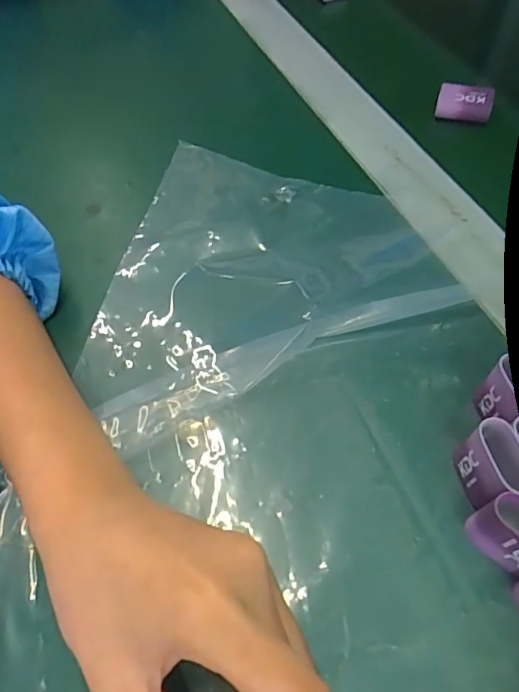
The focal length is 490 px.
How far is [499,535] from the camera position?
0.210 metres

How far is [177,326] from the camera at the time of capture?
30.1 centimetres

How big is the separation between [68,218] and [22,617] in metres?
0.260

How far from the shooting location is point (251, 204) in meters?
0.355

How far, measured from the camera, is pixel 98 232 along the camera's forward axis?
0.354 meters

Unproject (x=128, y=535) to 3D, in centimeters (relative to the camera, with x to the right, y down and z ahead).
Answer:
(-5.0, 7.2, 18.6)

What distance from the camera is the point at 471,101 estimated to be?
397 mm

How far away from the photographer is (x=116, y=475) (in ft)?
0.713

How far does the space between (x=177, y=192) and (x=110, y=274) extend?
0.285 ft

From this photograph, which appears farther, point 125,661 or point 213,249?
point 213,249

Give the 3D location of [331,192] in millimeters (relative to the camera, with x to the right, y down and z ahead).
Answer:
(51, -109, 351)

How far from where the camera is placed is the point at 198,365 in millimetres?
280

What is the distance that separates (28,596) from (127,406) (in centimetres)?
10.0

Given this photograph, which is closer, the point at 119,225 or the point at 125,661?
the point at 125,661

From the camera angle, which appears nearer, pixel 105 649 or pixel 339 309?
pixel 105 649

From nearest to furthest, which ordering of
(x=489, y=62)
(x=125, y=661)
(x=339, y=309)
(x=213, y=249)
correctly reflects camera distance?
1. (x=125, y=661)
2. (x=339, y=309)
3. (x=213, y=249)
4. (x=489, y=62)

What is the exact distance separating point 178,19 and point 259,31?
8.7cm

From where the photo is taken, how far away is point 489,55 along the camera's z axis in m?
0.851

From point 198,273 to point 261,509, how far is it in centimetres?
15.6

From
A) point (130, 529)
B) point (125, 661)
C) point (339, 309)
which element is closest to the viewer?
point (125, 661)

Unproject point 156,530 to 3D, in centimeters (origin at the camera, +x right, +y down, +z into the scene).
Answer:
(-3.9, 7.0, 18.8)

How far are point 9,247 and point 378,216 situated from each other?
22.7cm

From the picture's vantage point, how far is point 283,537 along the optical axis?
240 mm
